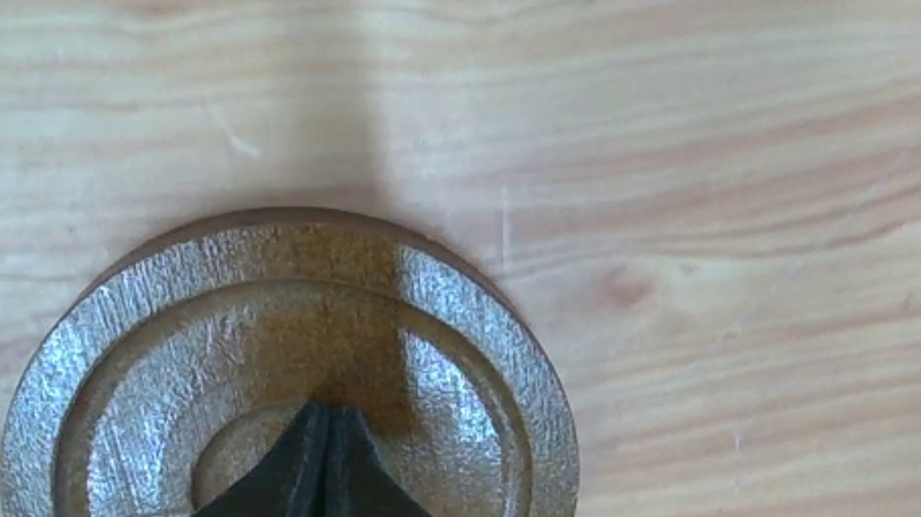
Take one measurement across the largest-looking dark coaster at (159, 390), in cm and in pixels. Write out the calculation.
Actual size ≈ 9.8 cm
Edges: (24, 379), (559, 384)
Size in the image = sqrt((559 - 24)^2 + (384 - 379)^2) = 535 px
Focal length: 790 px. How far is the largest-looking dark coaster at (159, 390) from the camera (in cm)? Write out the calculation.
Distance = focal length * actual size / size in the image = 790 * 9.8 / 535 = 14.5 cm
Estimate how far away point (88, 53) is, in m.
0.131
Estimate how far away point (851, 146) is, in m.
0.144
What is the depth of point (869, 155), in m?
0.145
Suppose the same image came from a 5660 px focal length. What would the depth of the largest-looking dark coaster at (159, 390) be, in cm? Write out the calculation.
Distance = focal length * actual size / size in the image = 5660 * 9.8 / 535 = 103.7 cm
